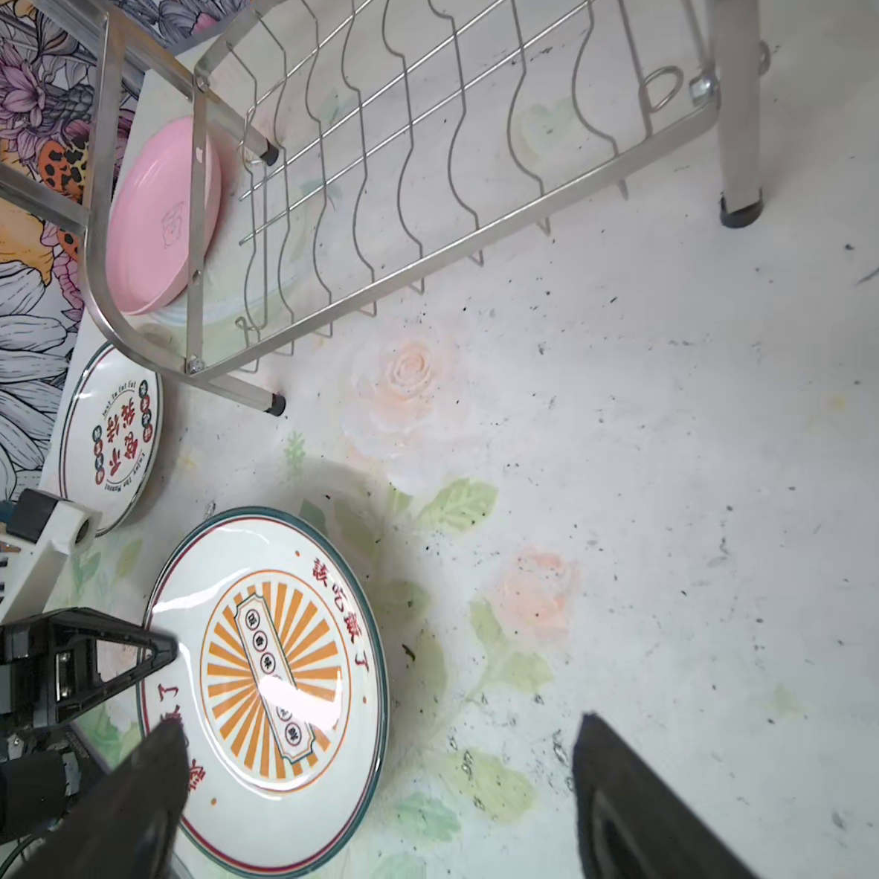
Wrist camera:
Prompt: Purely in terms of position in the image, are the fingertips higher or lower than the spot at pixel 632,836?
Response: In the image, the fingertips appear higher than the spot at pixel 632,836.

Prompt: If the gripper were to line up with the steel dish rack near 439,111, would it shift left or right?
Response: Looks like right.

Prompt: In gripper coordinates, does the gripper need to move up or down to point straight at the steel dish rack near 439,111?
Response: Shift up.

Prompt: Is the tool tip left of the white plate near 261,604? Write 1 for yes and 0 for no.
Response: 0

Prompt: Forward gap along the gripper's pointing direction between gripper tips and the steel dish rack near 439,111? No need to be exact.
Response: The steel dish rack near 439,111: 35 centimeters.

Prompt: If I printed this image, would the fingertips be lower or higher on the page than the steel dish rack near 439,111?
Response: The fingertips are lower in the image.

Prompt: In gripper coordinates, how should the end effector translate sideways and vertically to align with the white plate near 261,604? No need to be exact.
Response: Move 7 centimeters to the left and 14 centimeters down.

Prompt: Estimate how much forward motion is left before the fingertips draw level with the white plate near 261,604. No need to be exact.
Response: Still 19 centimeters.

